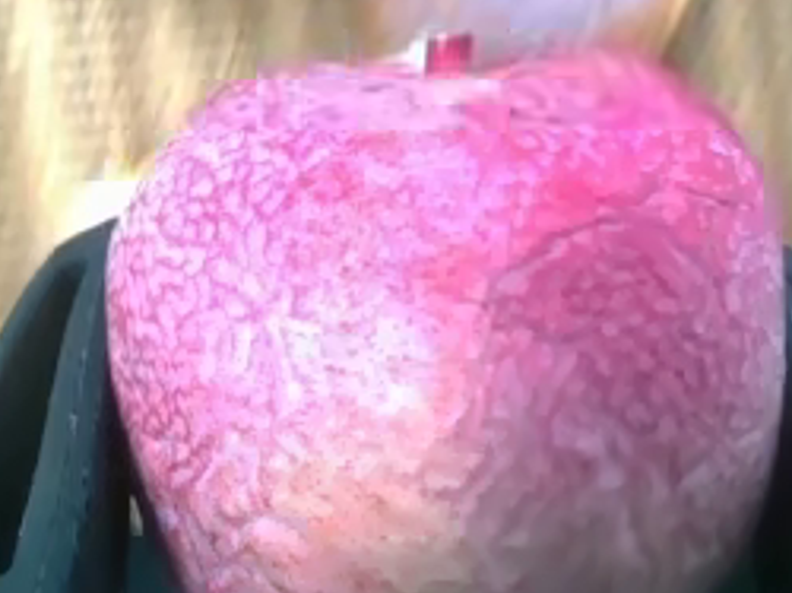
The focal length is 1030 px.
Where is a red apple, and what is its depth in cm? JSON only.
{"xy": [445, 306], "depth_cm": 8.0}
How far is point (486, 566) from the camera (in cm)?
8.2
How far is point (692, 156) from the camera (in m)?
0.090
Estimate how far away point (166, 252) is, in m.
0.094
